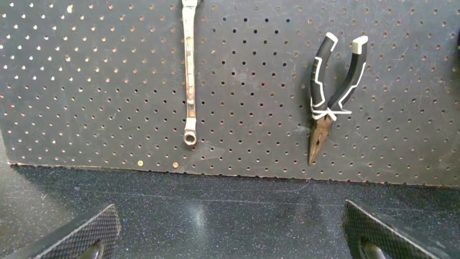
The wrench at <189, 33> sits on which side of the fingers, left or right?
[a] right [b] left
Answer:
b
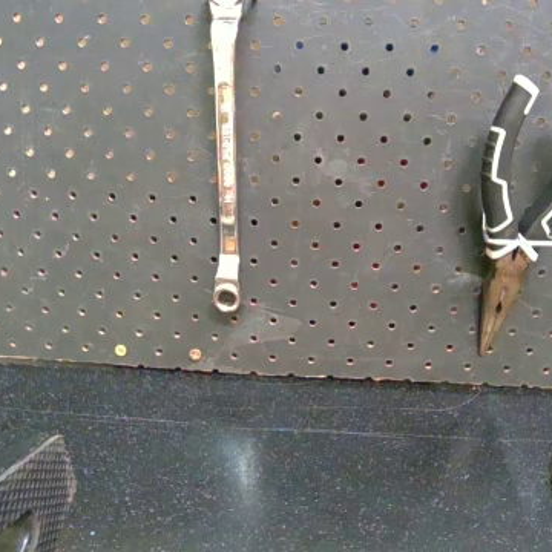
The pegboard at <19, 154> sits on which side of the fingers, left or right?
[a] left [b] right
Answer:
a
